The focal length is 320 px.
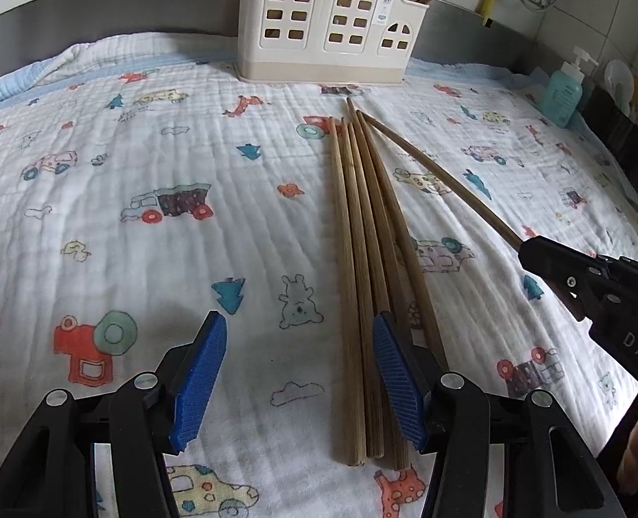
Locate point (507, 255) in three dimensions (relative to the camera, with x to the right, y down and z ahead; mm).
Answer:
(127, 0, 191)

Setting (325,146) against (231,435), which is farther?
(325,146)

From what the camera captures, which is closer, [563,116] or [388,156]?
[388,156]

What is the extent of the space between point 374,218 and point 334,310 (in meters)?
0.07

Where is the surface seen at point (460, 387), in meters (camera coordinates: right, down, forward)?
(0.038, 0.035, 0.076)

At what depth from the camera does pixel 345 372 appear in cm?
13.1

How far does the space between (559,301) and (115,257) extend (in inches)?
10.77

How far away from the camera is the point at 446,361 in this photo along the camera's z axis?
139mm

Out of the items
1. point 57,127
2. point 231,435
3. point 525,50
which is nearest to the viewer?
point 231,435

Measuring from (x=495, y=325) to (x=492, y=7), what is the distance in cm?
56.7

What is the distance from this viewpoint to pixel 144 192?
0.549 feet

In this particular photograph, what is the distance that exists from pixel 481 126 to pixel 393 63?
12.2 centimetres

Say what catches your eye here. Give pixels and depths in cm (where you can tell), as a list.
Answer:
- cream utensil holder (329, 19): 23.5 cm
- printed cloth (89, 212): 15.0 cm
- teal soap bottle (561, 95)
- single chopstick (453, 185): 20.5 cm

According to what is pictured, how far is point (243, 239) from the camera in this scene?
0.532ft

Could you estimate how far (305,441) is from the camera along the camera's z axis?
0.11 meters

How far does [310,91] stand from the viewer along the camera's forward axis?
275mm

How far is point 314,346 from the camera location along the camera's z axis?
0.447ft

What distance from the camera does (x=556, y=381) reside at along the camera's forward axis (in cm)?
14.0
